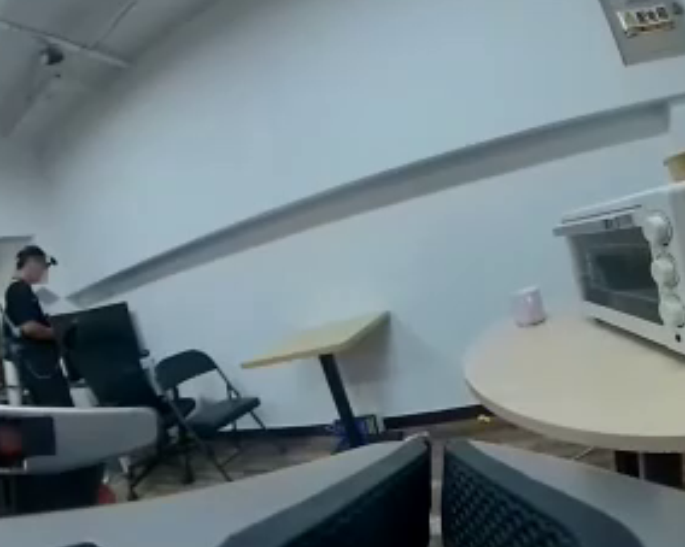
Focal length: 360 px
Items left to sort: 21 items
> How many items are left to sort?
There are 21 items left to sort.
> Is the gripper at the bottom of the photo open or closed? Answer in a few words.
Closed, or nearly so
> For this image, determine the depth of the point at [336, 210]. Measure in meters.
Approximately 2.09 m
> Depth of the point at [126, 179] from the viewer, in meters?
Approximately 2.75 m
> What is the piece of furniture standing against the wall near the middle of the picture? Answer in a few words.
A small table
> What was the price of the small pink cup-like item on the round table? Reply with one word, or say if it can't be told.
Unknown
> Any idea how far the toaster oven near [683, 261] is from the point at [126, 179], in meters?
Approximately 3.30 m
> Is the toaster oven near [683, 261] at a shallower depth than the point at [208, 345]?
Yes
